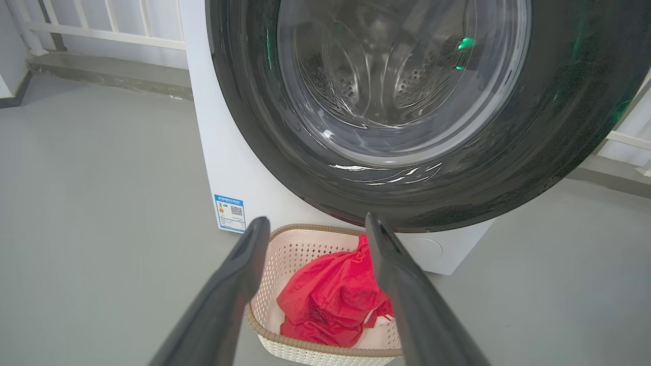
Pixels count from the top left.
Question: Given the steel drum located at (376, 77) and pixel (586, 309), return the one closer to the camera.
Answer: steel drum located at (376, 77)

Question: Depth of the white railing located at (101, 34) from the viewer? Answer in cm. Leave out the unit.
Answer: 100.8

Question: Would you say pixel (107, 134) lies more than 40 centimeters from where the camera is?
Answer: Yes.

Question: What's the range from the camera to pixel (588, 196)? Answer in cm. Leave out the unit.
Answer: 96.6

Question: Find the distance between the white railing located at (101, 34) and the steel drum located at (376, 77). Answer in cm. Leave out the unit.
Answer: 130.1

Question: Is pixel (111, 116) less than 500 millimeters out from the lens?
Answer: No.

